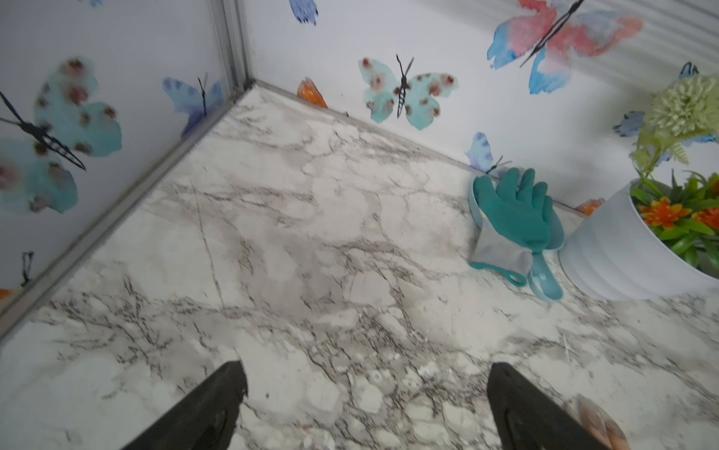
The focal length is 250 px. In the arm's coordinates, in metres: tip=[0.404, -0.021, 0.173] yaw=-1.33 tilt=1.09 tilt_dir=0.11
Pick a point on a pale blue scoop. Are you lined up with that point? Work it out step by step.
Pale blue scoop: at (545, 282)
Where the gripper would land if lowered straight down: (319, 396)
Error right in the picture ≈ 0.248 m
Error up in the picture ≈ 0.105 m
Picture right, in the arm's axes = (cos(yaw), sin(yaw)) = (cos(-1.33), sin(-1.33)) = (0.238, -0.971)
Picture up, in the arm's axes = (-sin(yaw), cos(yaw)) = (0.971, 0.238)
Move = error right · picture right + error up · picture up = 0.248 · (0.238, -0.971) + 0.105 · (0.971, 0.238) = (0.161, -0.216) m
Goal = tip + move = (0.404, -0.021) + (0.161, -0.216) = (0.565, -0.237) m
Length of the move = √(0.161² + (-0.216)²) = 0.269 m
Lined up (within 0.02 m)? 0.269 ≥ 0.02, so no
